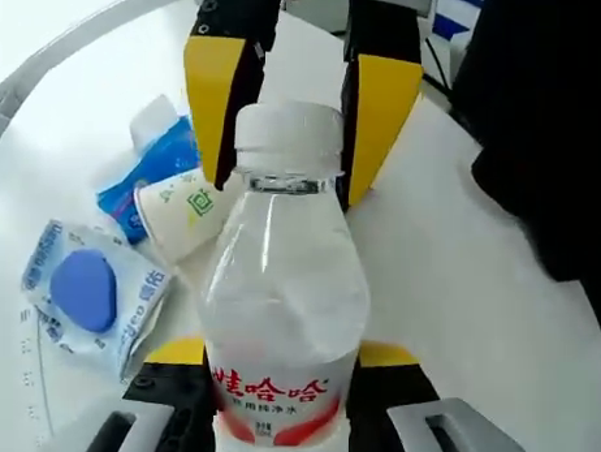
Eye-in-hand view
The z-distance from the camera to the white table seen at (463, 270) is 21 cm.
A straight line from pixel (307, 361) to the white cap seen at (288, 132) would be 6 cm long.
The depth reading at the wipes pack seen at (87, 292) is 22 cm.
